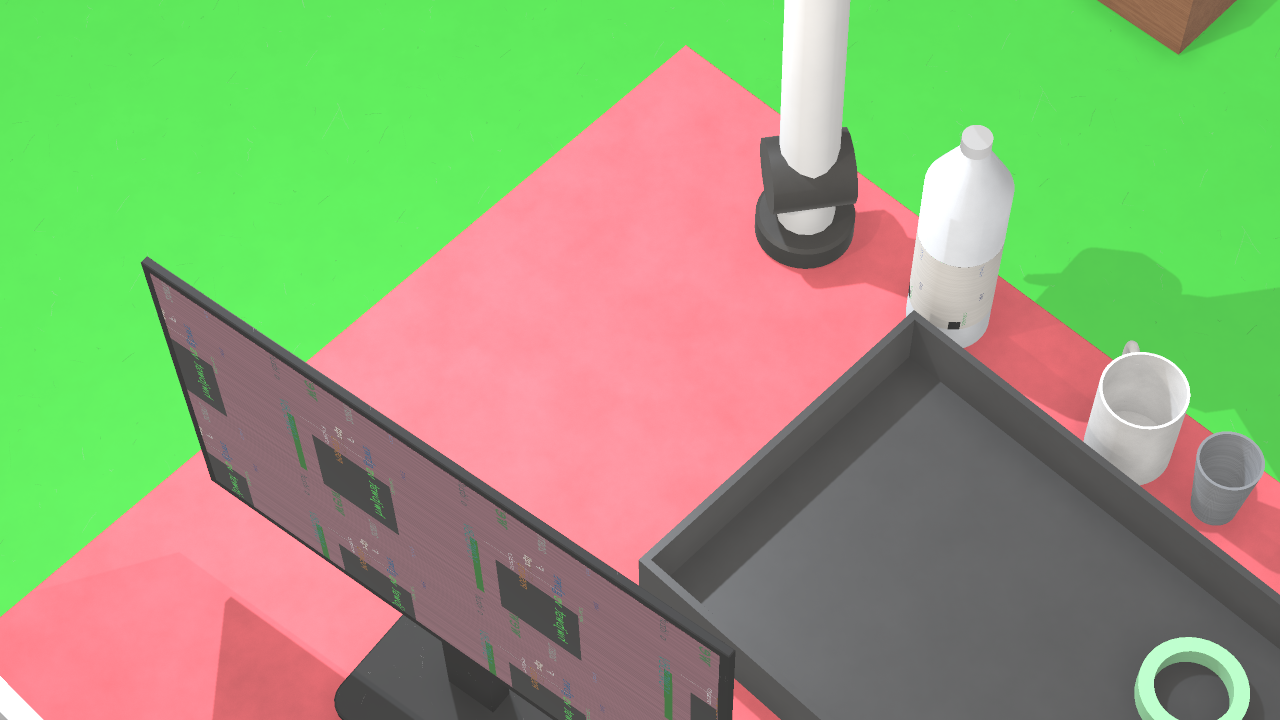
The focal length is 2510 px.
Can you tell how much farther the camera is from the cup at x=1224, y=476 than from the monitor at x=430, y=549? (Unit: m)

0.37 m

For this image, determine the depth of the mug at x=1141, y=403. (Unit: m)

2.56 m

Please tell me the depth of the point at x=1013, y=276 as seen from the camera. (Unit: m)

3.70 m

depth of the point at x=836, y=398
(Unit: m)

2.53 m

